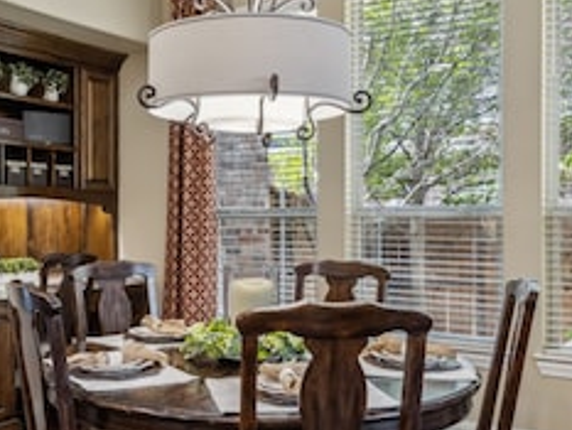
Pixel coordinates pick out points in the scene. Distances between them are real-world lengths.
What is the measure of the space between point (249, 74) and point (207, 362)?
929 millimetres

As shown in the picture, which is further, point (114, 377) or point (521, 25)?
point (521, 25)

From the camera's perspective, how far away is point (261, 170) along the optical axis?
4737 millimetres

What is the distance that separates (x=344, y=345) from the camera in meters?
1.72

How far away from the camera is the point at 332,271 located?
3.40 m

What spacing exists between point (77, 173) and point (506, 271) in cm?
268

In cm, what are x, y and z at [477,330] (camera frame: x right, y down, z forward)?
(96, 60, 405)

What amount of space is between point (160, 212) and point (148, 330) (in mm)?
2101

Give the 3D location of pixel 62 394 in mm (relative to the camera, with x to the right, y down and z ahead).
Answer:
(-597, 476, 1942)

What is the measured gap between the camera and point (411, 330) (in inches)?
69.0

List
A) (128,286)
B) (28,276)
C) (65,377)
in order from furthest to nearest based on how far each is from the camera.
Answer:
(28,276), (128,286), (65,377)

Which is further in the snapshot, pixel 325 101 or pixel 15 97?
pixel 15 97

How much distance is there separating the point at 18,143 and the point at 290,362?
9.13 feet

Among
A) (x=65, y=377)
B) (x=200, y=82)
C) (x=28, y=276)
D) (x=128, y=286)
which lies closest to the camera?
(x=65, y=377)

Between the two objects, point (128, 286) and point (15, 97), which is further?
point (15, 97)

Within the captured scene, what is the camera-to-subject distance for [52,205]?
4.87 m

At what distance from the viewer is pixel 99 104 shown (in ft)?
16.5

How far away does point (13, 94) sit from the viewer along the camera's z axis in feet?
14.4

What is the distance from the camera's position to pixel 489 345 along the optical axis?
13.2 ft

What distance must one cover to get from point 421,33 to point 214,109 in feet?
6.43

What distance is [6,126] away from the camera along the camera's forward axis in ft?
14.4

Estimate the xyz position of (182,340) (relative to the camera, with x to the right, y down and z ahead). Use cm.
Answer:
(-39, 47, 279)

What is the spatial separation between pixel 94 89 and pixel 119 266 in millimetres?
1937
